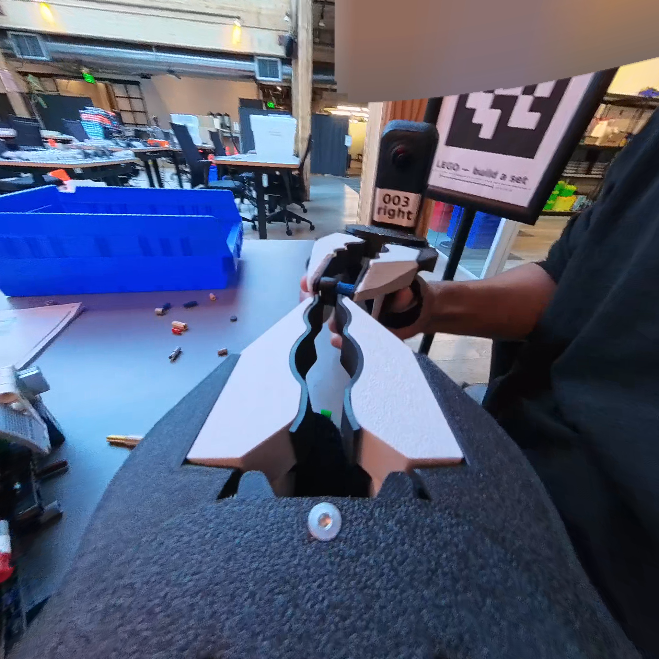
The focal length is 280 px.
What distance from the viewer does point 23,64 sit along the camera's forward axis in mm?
4908

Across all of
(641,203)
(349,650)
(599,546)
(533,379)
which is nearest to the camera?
(349,650)

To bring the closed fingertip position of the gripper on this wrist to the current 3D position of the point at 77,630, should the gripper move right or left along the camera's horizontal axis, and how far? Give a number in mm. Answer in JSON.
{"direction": "left", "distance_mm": 35}

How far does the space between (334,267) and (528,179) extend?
47.5 centimetres

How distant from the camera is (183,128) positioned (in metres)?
2.733

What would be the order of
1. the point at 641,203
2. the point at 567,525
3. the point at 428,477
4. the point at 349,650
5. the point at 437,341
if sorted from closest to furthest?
1. the point at 349,650
2. the point at 428,477
3. the point at 567,525
4. the point at 641,203
5. the point at 437,341

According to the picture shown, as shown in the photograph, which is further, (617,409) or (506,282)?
(506,282)

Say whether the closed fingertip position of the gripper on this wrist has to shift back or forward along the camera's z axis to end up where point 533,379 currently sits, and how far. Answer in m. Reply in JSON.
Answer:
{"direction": "forward", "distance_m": 0.174}

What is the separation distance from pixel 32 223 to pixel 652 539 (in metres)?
0.586

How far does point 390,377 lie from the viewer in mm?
87

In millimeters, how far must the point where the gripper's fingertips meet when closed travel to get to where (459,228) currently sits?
529

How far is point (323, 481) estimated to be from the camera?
175 mm

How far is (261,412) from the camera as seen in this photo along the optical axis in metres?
0.075

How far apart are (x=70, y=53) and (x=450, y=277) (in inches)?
321.83

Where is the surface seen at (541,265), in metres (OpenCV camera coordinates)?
(0.285, -0.086, 0.371)

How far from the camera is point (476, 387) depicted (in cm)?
45.1

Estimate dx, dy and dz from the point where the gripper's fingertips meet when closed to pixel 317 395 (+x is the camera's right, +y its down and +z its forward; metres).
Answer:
(-0.011, 0.072, 0.088)

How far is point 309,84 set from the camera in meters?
4.112

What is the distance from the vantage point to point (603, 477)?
199mm

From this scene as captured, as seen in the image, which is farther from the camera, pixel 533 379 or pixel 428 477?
pixel 533 379

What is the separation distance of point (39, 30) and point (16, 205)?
793.3 centimetres

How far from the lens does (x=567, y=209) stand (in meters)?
4.079

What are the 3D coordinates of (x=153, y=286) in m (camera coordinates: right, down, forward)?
(-0.240, -0.059, 0.377)

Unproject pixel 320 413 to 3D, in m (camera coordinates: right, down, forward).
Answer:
(-0.007, 0.066, 0.216)

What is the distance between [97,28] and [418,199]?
8039 mm

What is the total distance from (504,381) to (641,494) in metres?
0.192
